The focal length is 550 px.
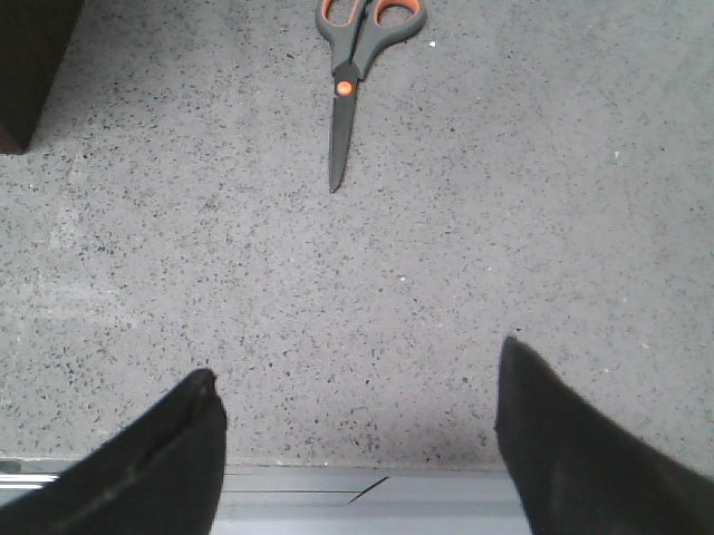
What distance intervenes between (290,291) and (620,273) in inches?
7.80

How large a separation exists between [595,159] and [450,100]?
10.5cm

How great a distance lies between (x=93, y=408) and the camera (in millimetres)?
268

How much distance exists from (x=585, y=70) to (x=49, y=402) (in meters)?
0.407

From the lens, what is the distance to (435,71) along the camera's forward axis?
395mm

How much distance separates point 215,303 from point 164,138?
11.7 centimetres

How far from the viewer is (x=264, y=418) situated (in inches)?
10.77

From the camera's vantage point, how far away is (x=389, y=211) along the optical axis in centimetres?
33.7

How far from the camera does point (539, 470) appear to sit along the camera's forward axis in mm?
96

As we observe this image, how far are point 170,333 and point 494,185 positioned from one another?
21.6cm

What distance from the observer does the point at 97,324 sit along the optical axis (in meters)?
0.286

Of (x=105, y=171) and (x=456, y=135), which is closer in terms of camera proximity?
(x=105, y=171)

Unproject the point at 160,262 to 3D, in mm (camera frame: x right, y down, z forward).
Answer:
(-107, 4, 305)

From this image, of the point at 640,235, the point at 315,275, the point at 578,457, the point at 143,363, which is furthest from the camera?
the point at 640,235

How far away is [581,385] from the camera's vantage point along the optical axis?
11.75 inches

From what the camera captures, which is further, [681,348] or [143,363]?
[681,348]

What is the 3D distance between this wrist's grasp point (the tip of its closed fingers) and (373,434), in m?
0.169

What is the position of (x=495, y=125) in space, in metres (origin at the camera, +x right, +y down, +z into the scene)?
(0.097, -0.089, 0.378)

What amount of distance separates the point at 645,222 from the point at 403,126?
16.7cm

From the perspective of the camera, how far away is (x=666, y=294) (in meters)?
0.329

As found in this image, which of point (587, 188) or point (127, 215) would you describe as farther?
point (587, 188)

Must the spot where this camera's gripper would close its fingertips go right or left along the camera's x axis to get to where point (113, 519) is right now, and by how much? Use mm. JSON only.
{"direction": "left", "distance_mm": 32}

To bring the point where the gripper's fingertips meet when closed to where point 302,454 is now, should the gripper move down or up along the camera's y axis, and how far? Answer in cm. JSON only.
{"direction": "down", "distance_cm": 6.5}

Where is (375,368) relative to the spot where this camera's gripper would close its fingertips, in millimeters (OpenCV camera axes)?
(9, 28, 174)

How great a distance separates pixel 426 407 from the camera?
28.4 cm

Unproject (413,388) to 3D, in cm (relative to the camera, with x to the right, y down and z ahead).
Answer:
(3.1, 7.0, 28.8)

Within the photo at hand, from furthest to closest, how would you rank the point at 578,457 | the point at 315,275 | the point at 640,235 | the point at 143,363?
the point at 640,235 > the point at 315,275 > the point at 143,363 > the point at 578,457
